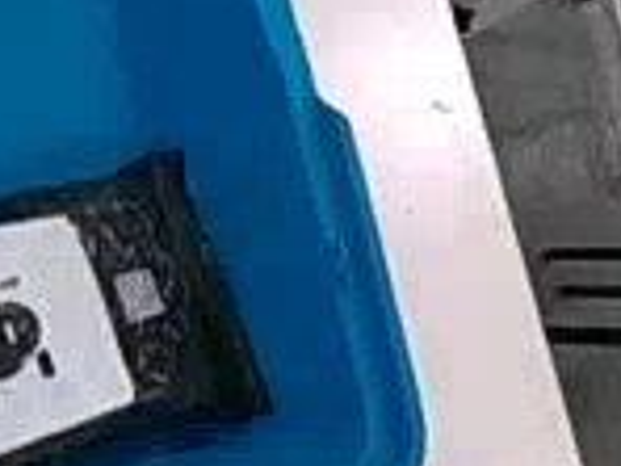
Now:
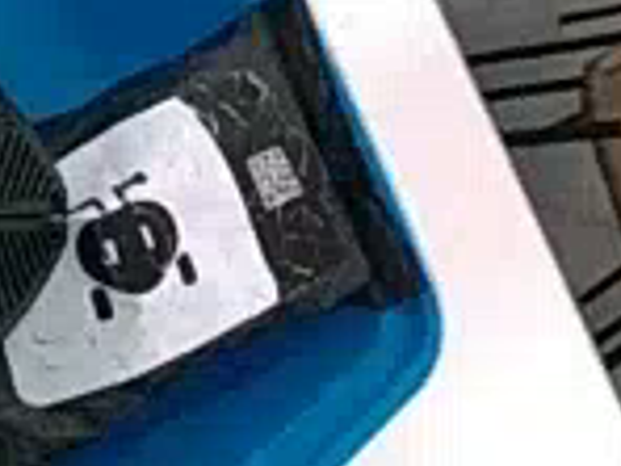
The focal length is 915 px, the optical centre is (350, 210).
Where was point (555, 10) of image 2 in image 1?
out of view
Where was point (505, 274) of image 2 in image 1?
[521, 445]
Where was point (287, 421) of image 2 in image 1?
out of view
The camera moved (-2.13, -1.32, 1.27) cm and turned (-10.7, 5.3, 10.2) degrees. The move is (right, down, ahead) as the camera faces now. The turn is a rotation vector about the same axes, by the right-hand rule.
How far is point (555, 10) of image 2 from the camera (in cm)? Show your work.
Same point in image 1: out of view, so can't triangulate
Depth by eye ≈ 215.5 cm
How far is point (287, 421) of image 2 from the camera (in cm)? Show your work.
Same point in image 1: out of view, so can't triangulate
Depth by eye ≈ 22.5 cm
